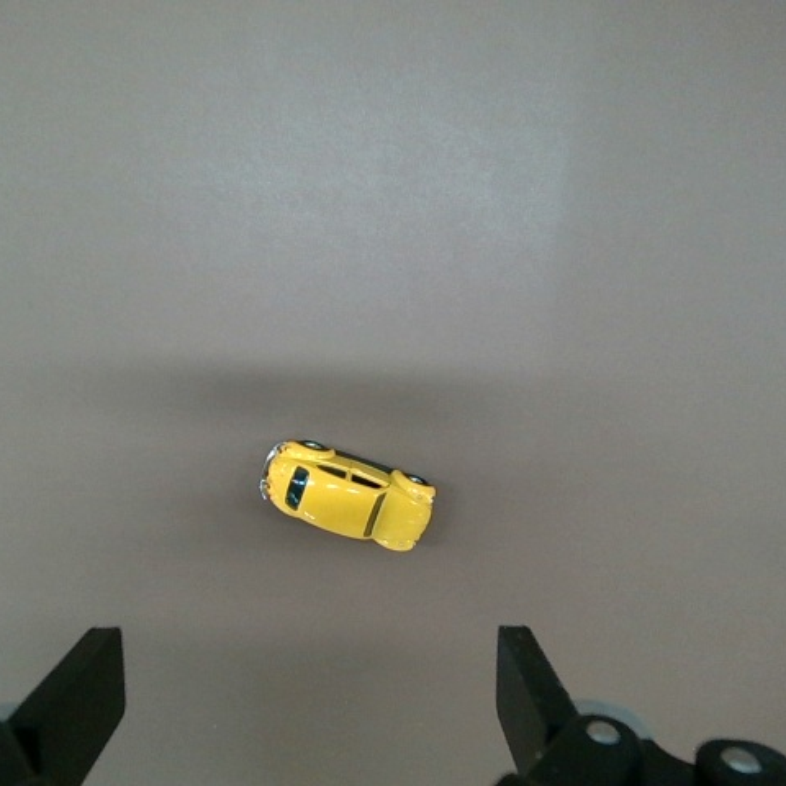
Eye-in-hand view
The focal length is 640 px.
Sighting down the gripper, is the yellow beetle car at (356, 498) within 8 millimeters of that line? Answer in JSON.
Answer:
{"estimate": false}
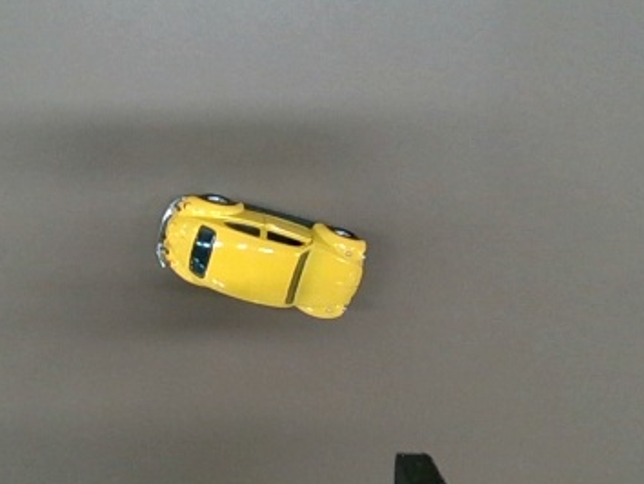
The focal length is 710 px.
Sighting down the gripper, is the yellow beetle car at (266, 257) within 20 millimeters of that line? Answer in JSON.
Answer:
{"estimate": false}
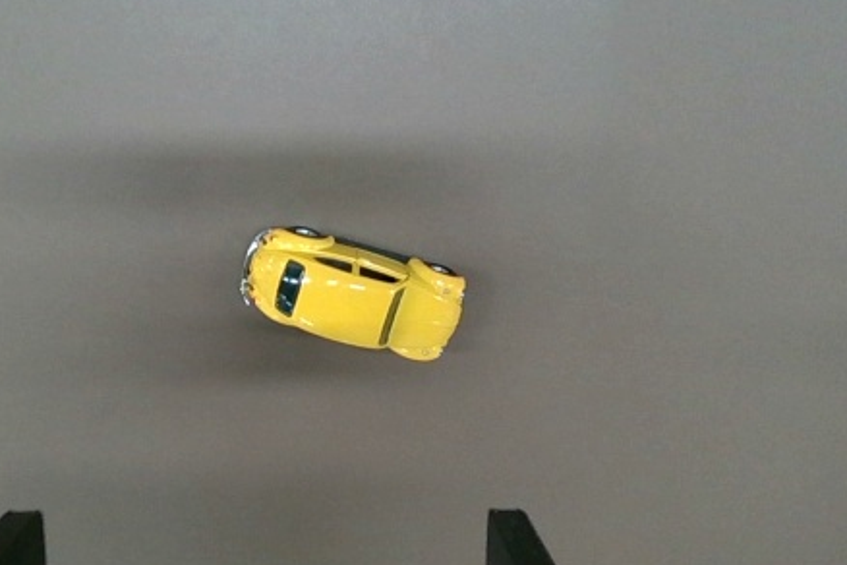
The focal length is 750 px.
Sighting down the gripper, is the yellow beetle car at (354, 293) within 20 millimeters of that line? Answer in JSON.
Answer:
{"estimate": false}
